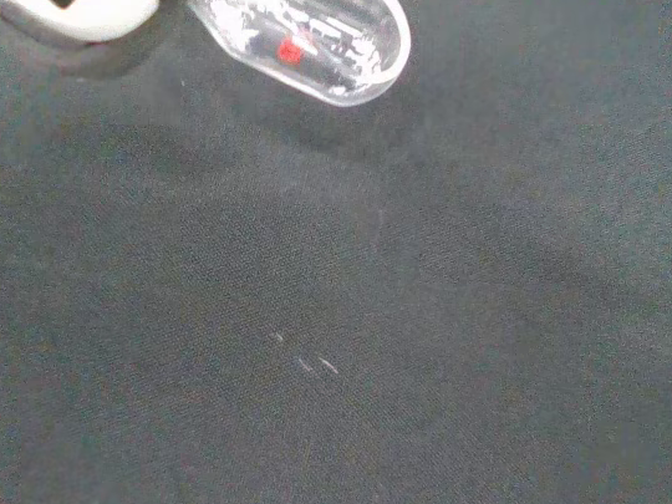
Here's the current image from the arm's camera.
**Say whether the surface at (393, 388) is located less than 31 cm from the camera that shot this. Return a boolean.**
True

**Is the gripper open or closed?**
It can't be told from this photo, as no gripper jaws can be clearly made out.

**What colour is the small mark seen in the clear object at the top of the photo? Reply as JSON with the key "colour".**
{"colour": "red"}

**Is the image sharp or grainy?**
The image is somewhat soft and grainy, though the main shapes are still clear.

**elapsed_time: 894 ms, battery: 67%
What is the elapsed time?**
894 ms

